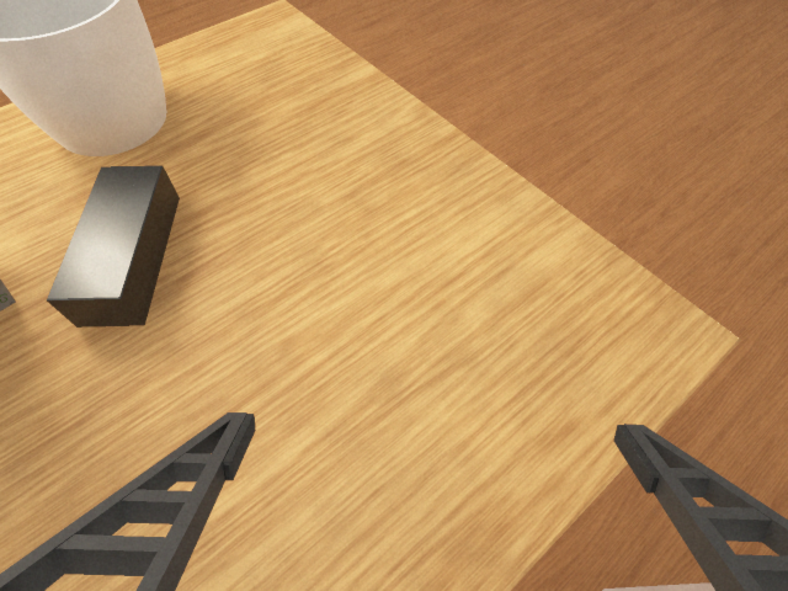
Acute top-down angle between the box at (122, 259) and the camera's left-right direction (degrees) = 88 degrees
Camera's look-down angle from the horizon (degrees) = 58 degrees
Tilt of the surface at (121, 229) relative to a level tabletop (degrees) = 0 degrees
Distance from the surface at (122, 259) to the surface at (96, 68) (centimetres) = 14 centimeters
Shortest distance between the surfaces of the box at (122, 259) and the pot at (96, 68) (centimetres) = 5 centimeters
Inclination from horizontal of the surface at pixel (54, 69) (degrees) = 88 degrees
